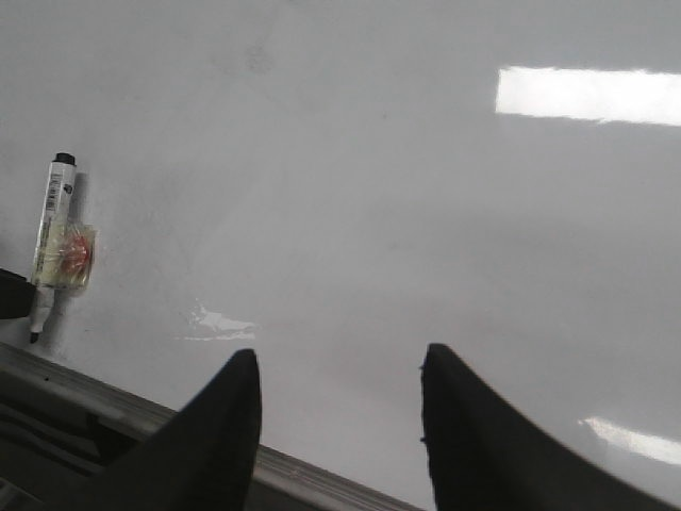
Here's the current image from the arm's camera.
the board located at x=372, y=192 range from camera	306 mm
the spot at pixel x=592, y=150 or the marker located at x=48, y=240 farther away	the marker located at x=48, y=240
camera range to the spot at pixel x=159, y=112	370 mm
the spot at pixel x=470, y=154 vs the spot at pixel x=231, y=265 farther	the spot at pixel x=231, y=265
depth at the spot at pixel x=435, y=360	107 mm
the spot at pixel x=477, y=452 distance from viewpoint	80 mm
